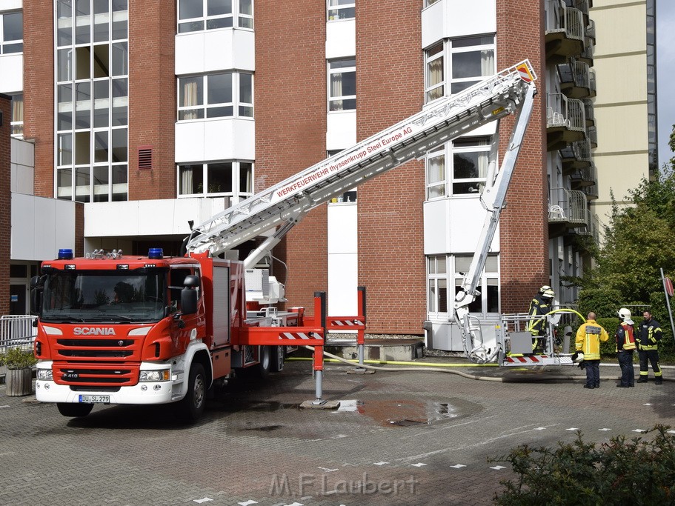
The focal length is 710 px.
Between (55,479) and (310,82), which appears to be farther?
(310,82)

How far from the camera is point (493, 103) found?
15.7 m

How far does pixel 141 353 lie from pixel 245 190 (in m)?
14.1

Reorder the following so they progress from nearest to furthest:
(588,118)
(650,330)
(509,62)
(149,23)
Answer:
1. (650,330)
2. (509,62)
3. (149,23)
4. (588,118)

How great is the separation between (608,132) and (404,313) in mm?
28477

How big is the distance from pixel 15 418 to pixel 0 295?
8.50 meters

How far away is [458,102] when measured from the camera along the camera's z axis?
51.4ft

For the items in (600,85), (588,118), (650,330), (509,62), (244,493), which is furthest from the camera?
(600,85)

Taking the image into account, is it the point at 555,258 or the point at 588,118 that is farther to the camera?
the point at 588,118

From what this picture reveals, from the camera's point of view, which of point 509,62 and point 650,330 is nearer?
point 650,330

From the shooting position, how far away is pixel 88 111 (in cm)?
2499

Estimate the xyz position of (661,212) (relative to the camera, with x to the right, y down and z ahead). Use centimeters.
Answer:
(1320, -163, 2872)

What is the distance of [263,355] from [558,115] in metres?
13.7

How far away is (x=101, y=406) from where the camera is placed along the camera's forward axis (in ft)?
42.7

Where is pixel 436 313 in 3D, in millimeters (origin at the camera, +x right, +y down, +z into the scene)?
(2980, 1823, 21196)

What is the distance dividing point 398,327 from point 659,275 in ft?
29.8

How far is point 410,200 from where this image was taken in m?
22.0

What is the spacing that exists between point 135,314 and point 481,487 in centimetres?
573

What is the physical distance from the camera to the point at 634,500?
4.52m

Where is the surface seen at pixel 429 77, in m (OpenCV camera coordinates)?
(2.85, -5.44, 21.90)

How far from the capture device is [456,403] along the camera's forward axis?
1294 cm

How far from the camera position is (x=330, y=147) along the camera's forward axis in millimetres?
23081

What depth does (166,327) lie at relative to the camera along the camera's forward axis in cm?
1053
